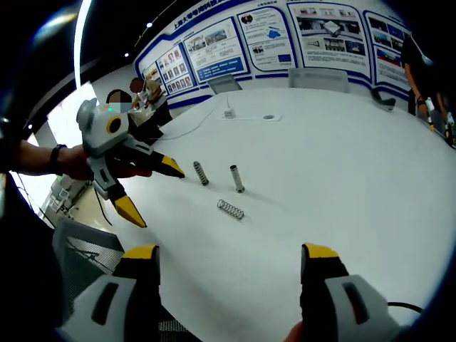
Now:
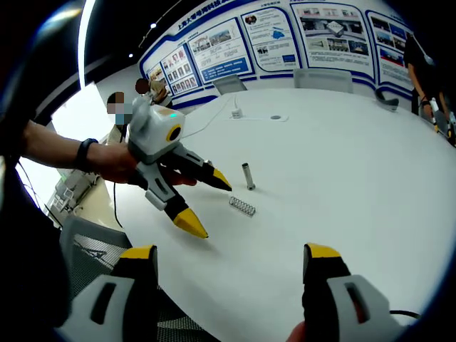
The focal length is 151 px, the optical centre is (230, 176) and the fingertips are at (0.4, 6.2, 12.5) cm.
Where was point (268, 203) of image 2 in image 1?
[259, 206]
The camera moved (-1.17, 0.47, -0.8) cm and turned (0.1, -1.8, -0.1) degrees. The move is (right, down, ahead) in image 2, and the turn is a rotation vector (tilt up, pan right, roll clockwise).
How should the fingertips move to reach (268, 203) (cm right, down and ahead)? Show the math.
In image 1: (259, 206)
Lens distortion: small
Without the rotation = (259, 206) rotated by (-0.1, 1.8, 0.1) degrees = (264, 207)
Disparity in x = 264 − 268 = -4 px, too small to triangulate
Estimated depth ≈ 25.3 cm
Right of the camera ≈ 6.6 cm
Down from the camera ≈ 4.7 cm
Offset = (right, down, depth) − fingertips = (6.6, 4.7, 25.3) − (0.4, 6.2, 12.5) = (6.2, -1.5, 12.8) cm
Is that point where the fingertips would close? no
